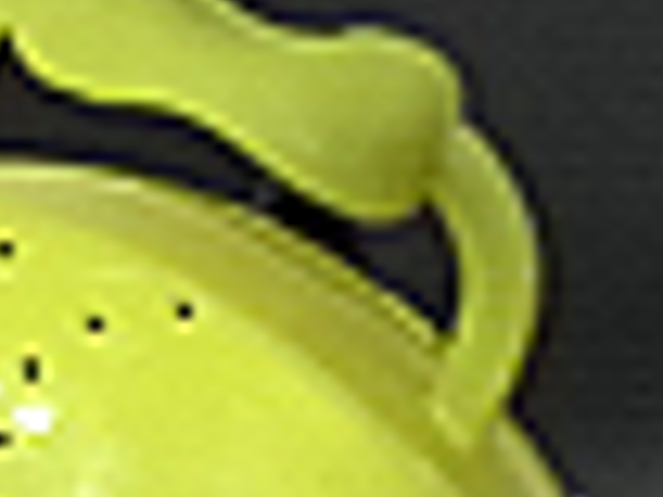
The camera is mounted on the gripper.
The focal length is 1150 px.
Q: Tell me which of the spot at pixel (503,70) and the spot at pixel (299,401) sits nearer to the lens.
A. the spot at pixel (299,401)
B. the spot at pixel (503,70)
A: A.
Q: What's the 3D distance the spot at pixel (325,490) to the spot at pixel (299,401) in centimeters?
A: 1.2 centimetres.
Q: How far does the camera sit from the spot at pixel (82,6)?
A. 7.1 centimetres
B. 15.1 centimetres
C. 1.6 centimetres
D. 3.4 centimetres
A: B.
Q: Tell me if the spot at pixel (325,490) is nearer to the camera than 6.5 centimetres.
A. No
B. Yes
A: A.
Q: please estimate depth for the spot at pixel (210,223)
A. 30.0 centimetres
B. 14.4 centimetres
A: B.
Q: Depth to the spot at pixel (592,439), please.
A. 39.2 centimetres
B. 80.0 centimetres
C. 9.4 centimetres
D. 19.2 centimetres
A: A.
